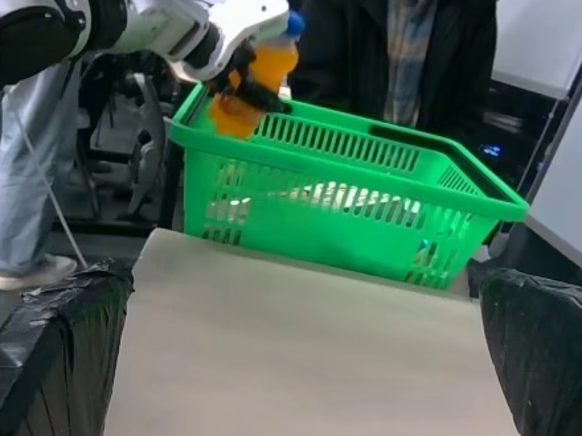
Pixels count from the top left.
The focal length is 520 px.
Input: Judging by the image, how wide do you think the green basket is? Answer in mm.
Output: around 357 mm
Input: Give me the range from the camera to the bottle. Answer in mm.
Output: around 559 mm
